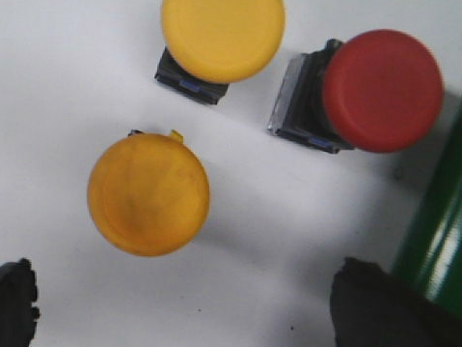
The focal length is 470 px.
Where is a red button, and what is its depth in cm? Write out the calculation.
Location: (382, 79)
Endpoints: (355, 37), (409, 145)
Size in the image = sqrt((409 - 355)^2 + (145 - 37)^2) = 121 px
Physical size: about 3.8 cm
Distance from the camera = focal length * physical size / size in the image = 470 * 3.8 / 121 = 14.8 cm
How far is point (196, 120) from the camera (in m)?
0.222
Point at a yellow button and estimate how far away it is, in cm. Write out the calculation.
Location: (223, 19)
Endpoints: (162, 28), (284, 28)
Size in the image = 284 - 162 = 122 px
Physical size: about 3.8 cm
Distance from the camera = focal length * physical size / size in the image = 470 * 3.8 / 122 = 14.6 cm
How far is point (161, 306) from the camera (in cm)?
22.7
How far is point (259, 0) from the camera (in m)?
0.145
